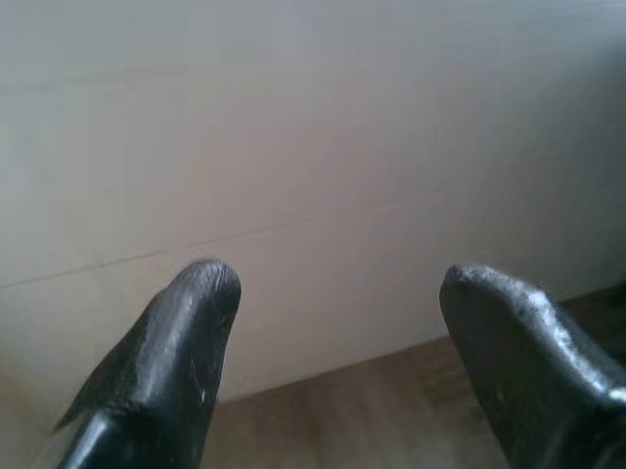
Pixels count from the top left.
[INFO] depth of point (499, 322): 7.6 centimeters
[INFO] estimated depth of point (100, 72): 41.2 centimeters
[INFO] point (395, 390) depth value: 86.8 centimeters
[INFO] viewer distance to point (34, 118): 42.4 centimeters
